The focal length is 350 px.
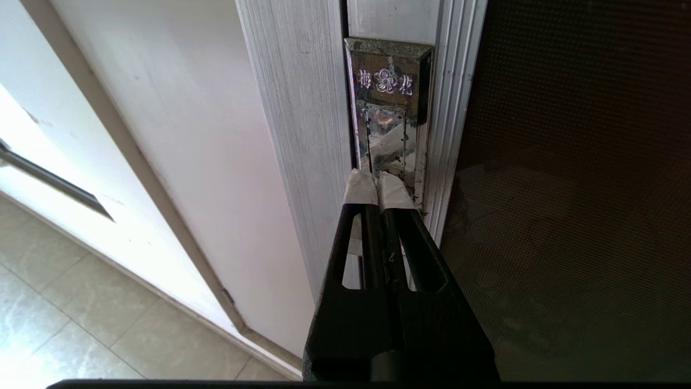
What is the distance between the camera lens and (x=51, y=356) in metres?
1.577

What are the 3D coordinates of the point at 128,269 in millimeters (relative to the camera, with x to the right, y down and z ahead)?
(-1107, 379, 1770)

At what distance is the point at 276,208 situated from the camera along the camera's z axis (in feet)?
2.020

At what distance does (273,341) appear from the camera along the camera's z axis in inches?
51.73

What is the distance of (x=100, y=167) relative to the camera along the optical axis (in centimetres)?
88.4

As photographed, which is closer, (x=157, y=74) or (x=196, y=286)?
(x=157, y=74)

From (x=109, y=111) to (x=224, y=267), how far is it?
1.659 ft

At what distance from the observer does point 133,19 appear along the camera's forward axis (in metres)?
0.466

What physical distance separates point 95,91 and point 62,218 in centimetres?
152.8

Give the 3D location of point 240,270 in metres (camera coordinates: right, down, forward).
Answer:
(-0.288, 0.206, 0.955)

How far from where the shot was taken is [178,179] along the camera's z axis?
2.501ft

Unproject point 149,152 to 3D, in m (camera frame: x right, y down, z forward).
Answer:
(-0.419, -0.092, 0.744)

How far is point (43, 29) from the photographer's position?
1.897ft

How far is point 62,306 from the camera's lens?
1748 millimetres

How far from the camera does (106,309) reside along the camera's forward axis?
1717 millimetres

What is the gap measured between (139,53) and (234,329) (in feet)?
3.774

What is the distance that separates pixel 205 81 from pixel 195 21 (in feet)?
0.279

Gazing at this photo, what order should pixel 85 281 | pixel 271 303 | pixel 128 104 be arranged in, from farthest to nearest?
pixel 85 281
pixel 271 303
pixel 128 104

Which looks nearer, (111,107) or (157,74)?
(157,74)

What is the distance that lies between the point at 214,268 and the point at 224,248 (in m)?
0.209

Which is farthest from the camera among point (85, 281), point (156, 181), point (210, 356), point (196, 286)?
point (85, 281)

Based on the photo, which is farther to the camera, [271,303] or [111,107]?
[271,303]

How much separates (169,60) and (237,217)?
13.22 inches
